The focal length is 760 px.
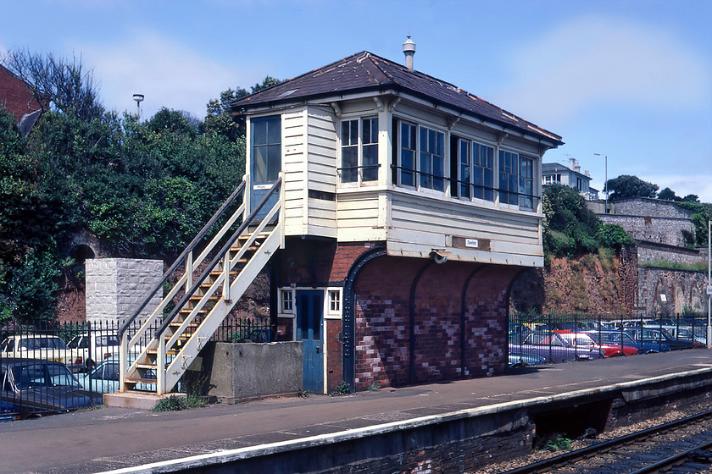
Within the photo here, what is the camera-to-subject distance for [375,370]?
1652 cm

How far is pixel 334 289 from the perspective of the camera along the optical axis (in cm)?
1603

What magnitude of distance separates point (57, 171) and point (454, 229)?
18.5 meters

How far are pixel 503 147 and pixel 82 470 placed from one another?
1439cm

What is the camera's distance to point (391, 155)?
52.0ft

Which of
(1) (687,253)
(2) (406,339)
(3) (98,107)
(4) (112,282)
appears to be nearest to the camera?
(2) (406,339)

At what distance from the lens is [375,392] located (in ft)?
52.9

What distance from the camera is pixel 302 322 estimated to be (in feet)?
54.3

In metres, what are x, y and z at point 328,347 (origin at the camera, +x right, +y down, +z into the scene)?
(-0.58, 2.31, 15.97)

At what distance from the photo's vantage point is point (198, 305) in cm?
1415

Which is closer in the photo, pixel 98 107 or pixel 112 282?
pixel 112 282

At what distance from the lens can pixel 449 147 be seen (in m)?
17.8

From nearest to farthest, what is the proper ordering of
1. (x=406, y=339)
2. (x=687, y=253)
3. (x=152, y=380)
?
1. (x=152, y=380)
2. (x=406, y=339)
3. (x=687, y=253)

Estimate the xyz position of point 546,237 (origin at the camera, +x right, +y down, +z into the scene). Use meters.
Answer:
(12.21, 0.03, 49.06)

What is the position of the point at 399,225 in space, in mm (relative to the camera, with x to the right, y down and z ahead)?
(911, -239, 15961)

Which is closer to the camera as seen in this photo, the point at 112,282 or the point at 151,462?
the point at 151,462

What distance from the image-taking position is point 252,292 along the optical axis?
33750 millimetres

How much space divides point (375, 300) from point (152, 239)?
1644 centimetres

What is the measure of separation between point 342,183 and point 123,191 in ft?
55.4

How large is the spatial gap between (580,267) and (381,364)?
36327 mm

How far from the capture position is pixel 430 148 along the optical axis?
17234mm

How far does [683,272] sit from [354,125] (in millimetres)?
47693

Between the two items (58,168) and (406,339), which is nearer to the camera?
(406,339)
